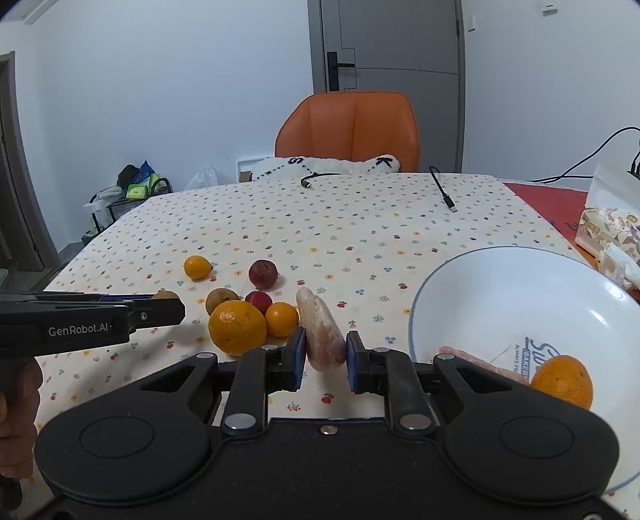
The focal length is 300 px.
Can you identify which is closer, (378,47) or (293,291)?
(293,291)

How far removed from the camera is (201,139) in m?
1.585

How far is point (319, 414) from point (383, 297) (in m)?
0.115

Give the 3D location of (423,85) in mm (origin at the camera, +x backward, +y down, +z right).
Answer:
(-1419, -1011, 536)

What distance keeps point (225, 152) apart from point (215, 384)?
1.815 metres

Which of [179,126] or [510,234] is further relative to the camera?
[179,126]

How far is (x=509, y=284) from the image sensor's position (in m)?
0.211

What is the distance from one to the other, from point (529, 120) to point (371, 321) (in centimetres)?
119.5

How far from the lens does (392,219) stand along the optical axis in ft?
1.185

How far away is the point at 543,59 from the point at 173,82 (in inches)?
74.51

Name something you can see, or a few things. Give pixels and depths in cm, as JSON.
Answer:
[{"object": "small orange", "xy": [281, 319], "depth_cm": 19.9}, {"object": "smooth white bowl", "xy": [500, 288], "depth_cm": 21.0}]

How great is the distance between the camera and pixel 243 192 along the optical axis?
49.7 cm

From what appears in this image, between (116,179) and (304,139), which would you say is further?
(116,179)

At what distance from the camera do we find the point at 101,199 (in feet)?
5.008

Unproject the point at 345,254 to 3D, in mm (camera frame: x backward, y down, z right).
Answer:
(-299, -10, 16)

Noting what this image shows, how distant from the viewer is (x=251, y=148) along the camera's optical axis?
5.378 ft

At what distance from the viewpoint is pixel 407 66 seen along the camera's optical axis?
1360 mm

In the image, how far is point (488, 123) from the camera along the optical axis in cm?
123.7
